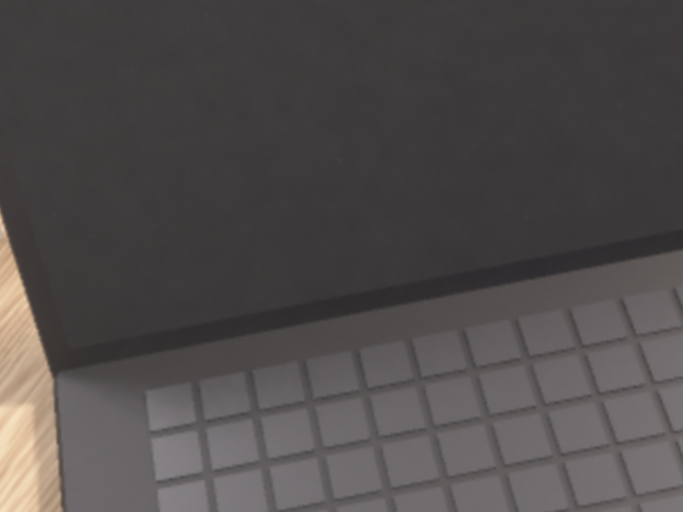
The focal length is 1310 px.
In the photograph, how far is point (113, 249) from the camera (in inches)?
17.37

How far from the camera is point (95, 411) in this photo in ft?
1.494

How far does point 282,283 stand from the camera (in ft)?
1.506

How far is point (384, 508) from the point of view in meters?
0.427

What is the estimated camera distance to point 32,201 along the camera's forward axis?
427mm

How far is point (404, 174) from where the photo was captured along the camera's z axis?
443 mm
